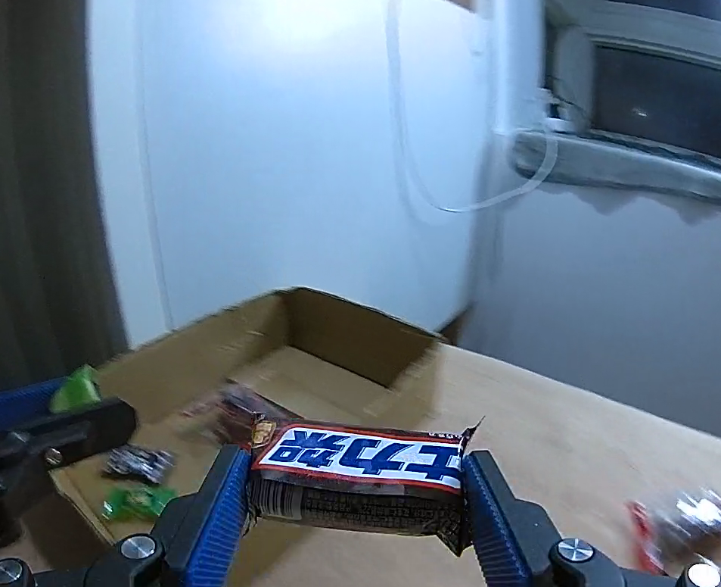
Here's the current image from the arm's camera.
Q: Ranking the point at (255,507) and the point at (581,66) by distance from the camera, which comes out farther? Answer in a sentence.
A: The point at (581,66) is the more distant one.
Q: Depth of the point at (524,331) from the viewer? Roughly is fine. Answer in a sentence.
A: Its depth is about 83 cm.
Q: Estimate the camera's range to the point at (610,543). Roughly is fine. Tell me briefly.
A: Roughly 22 cm from the viewpoint.
